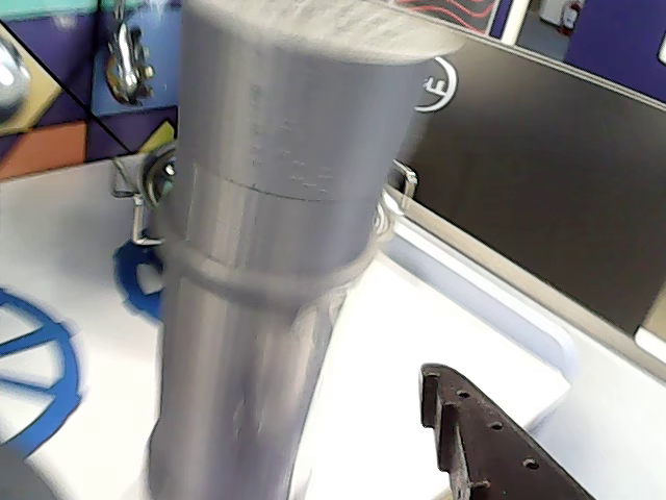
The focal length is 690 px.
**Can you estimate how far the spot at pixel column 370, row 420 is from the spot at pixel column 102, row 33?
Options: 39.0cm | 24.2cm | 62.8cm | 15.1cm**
24.2cm

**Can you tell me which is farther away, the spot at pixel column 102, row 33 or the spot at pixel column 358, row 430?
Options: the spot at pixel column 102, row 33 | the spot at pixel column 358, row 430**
the spot at pixel column 102, row 33

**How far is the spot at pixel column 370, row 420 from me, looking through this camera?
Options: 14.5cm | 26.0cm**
26.0cm

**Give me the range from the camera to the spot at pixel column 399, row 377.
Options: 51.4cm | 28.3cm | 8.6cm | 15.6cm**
28.3cm

